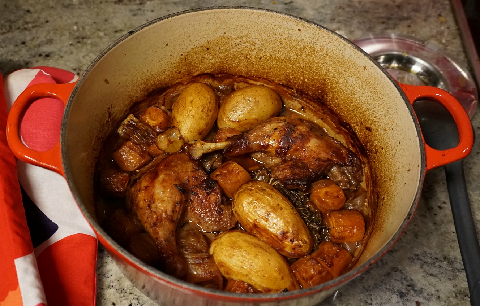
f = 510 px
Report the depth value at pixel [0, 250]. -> Looks like 38.4 cm.
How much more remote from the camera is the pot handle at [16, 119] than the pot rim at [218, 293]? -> Estimated 6.2 cm.
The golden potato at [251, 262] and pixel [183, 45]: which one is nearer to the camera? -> That would be the golden potato at [251, 262].
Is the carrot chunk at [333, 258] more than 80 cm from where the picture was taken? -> No
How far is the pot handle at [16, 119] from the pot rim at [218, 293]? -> It comes to 19.7 cm.
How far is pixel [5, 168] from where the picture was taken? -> Its depth is about 42.1 cm.
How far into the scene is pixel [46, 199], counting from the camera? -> Around 44.3 cm.
